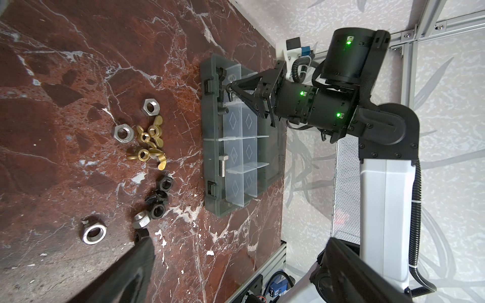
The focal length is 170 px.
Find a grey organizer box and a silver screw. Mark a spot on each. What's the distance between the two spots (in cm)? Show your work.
Grey organizer box: at (238, 135), depth ≈ 37.2 cm
Silver screw: at (224, 157), depth ≈ 38.0 cm
Gap in the image plane ≈ 5.4 cm
Depth gap = 38.0 - 37.2 = 0.8 cm
Straight-line distance = √(gap in the image plane² + depth gap²) = √(5.4² + 0.8²) = 5.5 cm
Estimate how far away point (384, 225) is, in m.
0.237
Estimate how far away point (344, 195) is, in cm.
60.6
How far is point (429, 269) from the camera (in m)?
0.502
